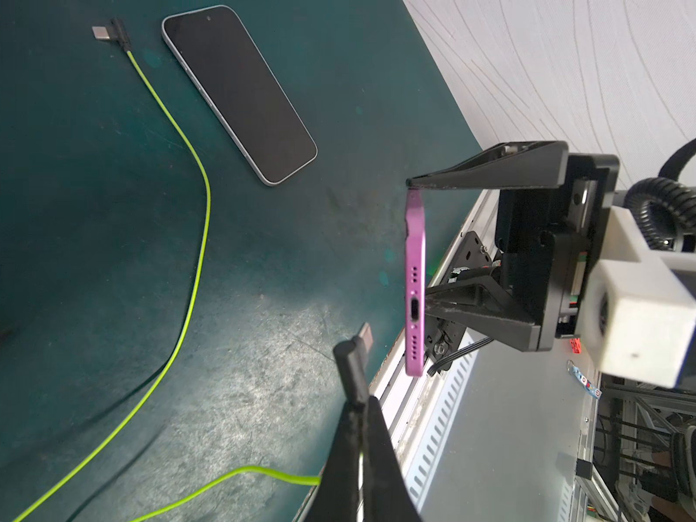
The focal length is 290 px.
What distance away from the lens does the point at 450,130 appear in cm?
46.6

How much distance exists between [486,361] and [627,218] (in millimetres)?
342

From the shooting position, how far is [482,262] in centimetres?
45.4

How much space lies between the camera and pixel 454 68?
1.685 feet

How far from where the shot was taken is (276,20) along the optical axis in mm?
302

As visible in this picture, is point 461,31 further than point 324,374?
Yes

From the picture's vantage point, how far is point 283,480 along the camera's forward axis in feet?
0.82

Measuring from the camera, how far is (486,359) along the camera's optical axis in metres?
0.44

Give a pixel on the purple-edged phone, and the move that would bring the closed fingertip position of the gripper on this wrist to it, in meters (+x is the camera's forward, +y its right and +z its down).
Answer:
(414,271), offset (0.018, 0.023, -0.044)

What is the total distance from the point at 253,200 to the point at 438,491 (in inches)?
14.56

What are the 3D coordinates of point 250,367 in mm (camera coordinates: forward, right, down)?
(249, -80, 82)

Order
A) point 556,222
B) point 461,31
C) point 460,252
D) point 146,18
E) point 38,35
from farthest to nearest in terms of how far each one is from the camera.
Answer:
point 461,31, point 460,252, point 146,18, point 38,35, point 556,222

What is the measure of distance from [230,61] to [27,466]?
302mm

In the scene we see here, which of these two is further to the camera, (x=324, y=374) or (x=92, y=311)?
(x=324, y=374)

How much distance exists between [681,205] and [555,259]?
0.06 m

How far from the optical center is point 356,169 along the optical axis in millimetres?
340

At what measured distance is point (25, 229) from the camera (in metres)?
0.18

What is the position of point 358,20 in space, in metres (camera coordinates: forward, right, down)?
(0.374, 0.014, -0.295)
